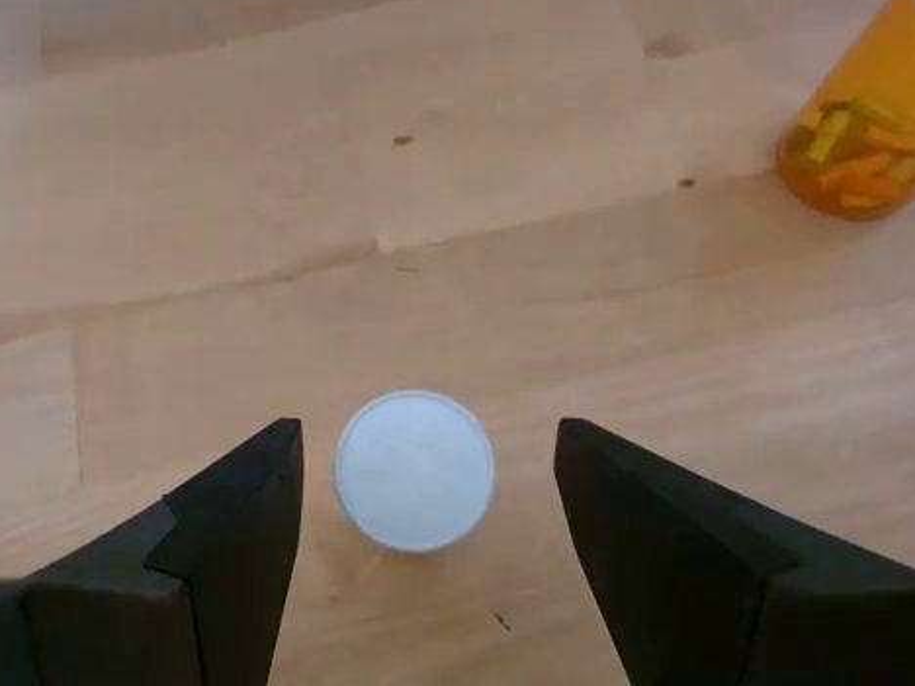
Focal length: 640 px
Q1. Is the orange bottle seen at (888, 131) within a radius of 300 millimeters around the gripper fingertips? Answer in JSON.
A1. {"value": true}

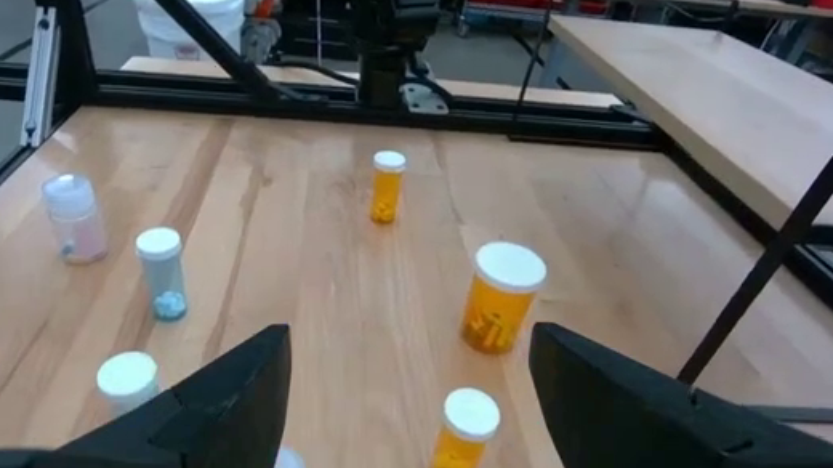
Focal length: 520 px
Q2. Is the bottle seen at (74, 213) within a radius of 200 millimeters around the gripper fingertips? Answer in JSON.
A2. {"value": false}

